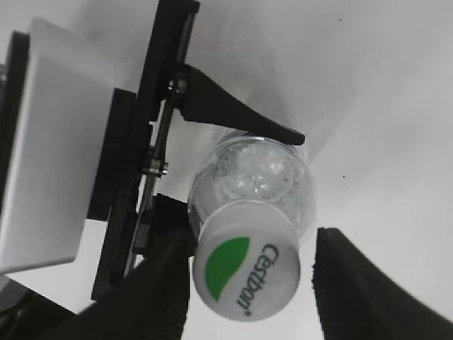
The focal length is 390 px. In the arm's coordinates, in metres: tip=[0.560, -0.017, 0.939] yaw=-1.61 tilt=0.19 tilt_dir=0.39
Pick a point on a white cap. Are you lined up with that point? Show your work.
White cap: pixel (246, 270)
Going straight down, the gripper lands at: (253, 259)
Gap right in the image ≈ -0.002 m
Gap up in the image ≈ 0.002 m
Image right, in the arm's axes = (cos(yaw), sin(yaw)) = (cos(-1.61), sin(-1.61)) = (-0.039, -0.999)
Image up, in the arm's axes = (-sin(yaw), cos(yaw)) = (0.999, -0.039)
Move = gap right × image right + gap up × image up = -0.002 × (-0.039, -0.999) + 0.002 × (0.999, -0.039) = (0.002, 0.002) m
Goal = tip + move = (0.560, -0.017) + (0.002, 0.002) = (0.562, -0.015) m
Distance to move = √(0.002² + 0.002²) = 0.003 m
Lined up (within 0.02 m)? 0.003 < 0.02, so yes
